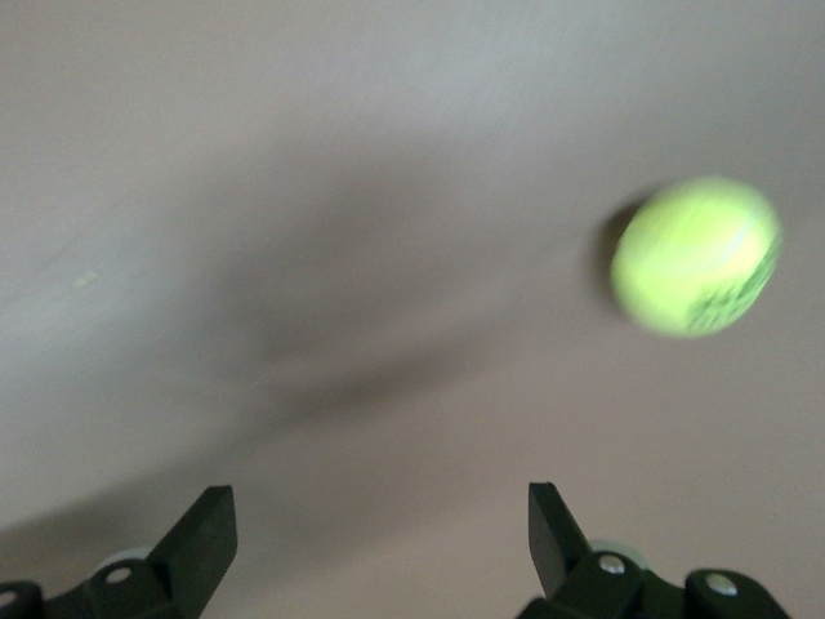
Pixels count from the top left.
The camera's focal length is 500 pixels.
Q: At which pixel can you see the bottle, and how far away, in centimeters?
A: The camera can't see the bottle from here.
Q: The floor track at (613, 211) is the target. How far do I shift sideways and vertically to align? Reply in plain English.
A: I don't see any floor track in this image.
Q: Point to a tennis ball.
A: (696, 257)
